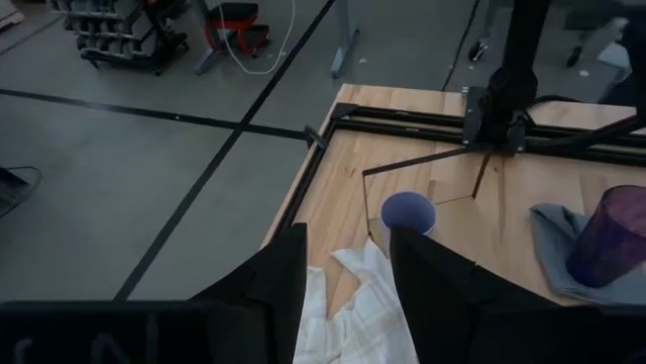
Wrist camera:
the surface at (336, 30) z-depth (m)	3.0
the surface at (118, 274) vs the surface at (111, 189) farther	surface at (111, 189)
depth to the surface at (225, 97) (m)	2.6
camera depth of the surface at (185, 36) (m)	3.2
the surface at (225, 97) to the surface at (118, 274) straight line (m)	1.5
the surface at (95, 140) camera depth (m)	2.5
the surface at (155, 130) depth (from camera) (m)	2.4
